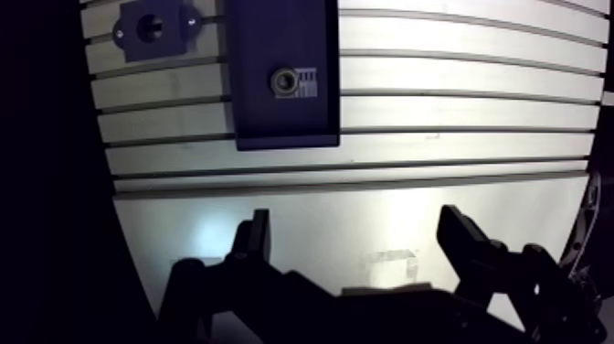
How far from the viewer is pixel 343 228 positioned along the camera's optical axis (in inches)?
19.55

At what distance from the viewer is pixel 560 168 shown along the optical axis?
1.543 feet

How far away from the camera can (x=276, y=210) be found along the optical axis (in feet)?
1.585

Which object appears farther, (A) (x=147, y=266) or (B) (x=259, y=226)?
(A) (x=147, y=266)

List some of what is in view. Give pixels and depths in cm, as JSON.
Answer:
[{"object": "housing", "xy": [150, 28], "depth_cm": 37.6}, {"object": "tabletop", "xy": [475, 110], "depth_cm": 43.0}, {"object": "tray", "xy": [274, 37], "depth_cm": 38.7}, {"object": "bearing", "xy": [283, 81], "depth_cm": 40.8}]

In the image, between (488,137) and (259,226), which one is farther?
(488,137)

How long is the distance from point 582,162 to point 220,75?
24.09 inches

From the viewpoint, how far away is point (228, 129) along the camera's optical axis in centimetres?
44.2

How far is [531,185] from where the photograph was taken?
1.535 ft

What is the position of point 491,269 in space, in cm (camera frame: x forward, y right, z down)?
(10.3, 6.7, 3.2)

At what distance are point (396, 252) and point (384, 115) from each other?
21.5cm

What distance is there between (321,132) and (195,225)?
0.223m

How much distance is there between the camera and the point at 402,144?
0.452 metres

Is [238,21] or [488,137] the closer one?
[238,21]

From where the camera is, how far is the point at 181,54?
1.243 feet

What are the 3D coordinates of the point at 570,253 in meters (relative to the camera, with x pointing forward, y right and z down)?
(0.527, 0.554, 0.156)

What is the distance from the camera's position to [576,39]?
380 mm

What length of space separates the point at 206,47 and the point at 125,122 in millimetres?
153
